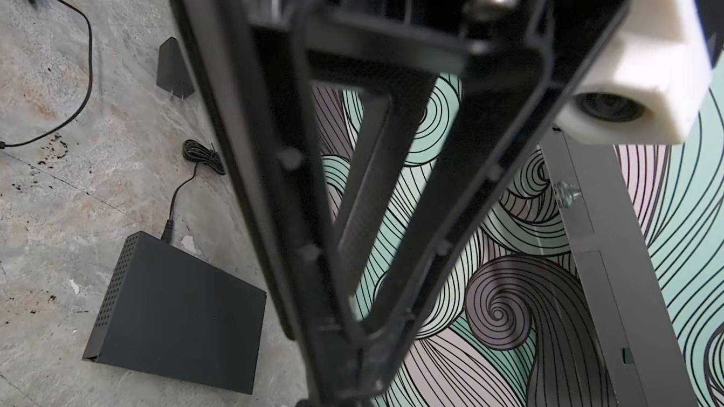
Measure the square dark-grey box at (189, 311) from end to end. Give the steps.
Real size ~ 15.7 cm
Opposite edges: (106, 293), (260, 328)
Size in the image = sqrt((260 - 106)**2 + (328 - 293)**2) = 158 px
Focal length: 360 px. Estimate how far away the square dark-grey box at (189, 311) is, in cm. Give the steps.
Depth = focal length * real size / size in the image = 360 * 15.7 / 158 = 35.8 cm
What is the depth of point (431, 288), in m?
0.071
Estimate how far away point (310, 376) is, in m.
0.070
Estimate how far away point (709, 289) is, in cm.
42.3
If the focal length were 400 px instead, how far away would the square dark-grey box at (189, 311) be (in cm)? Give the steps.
Depth = focal length * real size / size in the image = 400 * 15.7 / 158 = 39.7 cm
